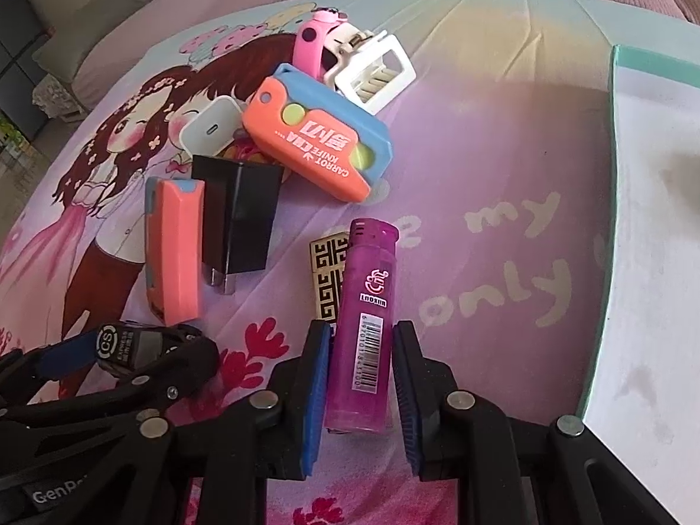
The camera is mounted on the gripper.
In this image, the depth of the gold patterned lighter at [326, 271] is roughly 15 cm.
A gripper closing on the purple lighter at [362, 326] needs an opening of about 2 cm.
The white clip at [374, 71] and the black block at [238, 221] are 12 cm apart.
